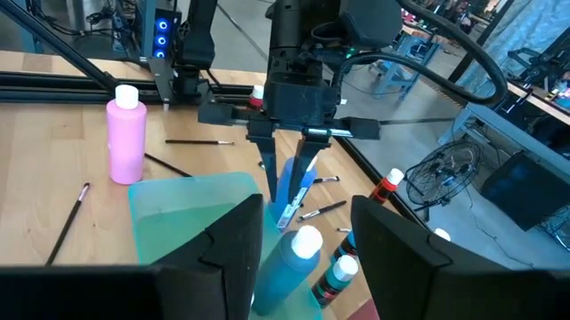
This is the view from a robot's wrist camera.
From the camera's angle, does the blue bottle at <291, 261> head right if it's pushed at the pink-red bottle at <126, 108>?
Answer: no
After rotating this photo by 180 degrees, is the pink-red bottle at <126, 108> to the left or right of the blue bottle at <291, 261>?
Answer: right
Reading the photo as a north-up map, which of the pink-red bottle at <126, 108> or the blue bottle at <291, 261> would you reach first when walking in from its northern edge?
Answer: the pink-red bottle
